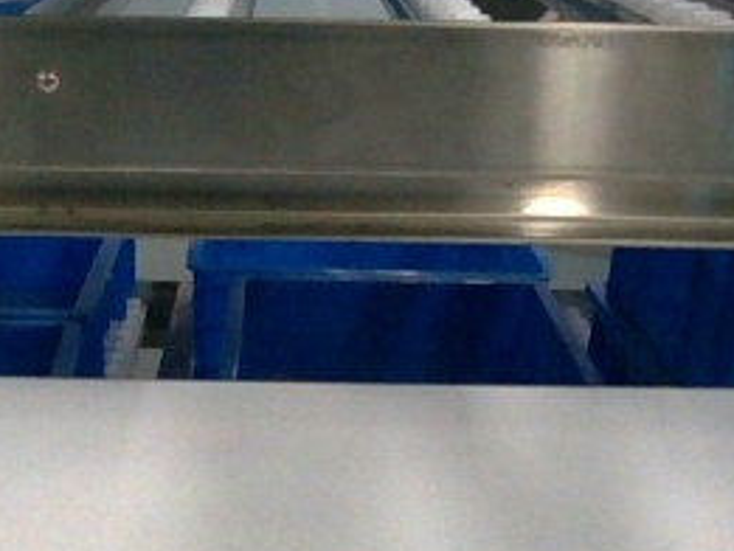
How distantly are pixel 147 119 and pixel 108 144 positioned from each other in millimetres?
21

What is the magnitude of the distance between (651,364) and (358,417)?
520 mm

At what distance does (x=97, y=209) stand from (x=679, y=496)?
28.9cm

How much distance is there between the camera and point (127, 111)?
0.491m

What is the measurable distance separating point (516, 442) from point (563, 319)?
0.608 m

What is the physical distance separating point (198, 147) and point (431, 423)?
17.2 cm

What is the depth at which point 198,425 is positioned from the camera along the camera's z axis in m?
0.536

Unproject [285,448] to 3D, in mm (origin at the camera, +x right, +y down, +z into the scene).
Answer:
(-39, 80, 525)

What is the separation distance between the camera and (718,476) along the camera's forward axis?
528mm

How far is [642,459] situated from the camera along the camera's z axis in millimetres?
535

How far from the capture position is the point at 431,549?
47.1 cm

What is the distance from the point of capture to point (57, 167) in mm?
499

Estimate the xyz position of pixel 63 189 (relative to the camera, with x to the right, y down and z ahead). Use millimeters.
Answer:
(-137, -39, 504)

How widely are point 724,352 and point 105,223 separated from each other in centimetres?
55.7

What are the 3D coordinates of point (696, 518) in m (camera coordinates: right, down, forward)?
(0.140, 0.105, 0.502)

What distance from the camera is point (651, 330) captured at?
39.92 inches

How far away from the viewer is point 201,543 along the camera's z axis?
464 millimetres

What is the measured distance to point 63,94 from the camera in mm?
485
